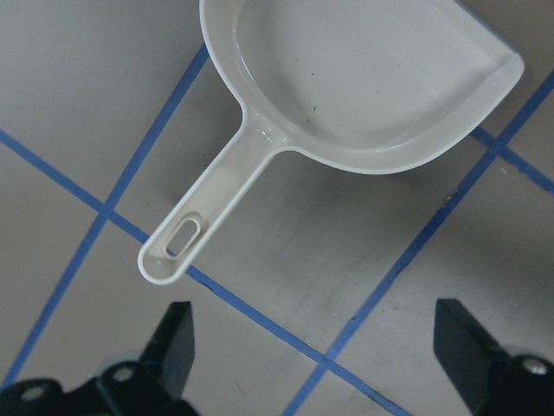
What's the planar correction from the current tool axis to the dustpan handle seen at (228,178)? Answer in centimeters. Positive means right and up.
[-5.2, 3.3]
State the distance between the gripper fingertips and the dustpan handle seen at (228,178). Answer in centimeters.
13.8
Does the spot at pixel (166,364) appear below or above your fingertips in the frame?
below
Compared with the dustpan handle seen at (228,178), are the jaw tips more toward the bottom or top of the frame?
bottom
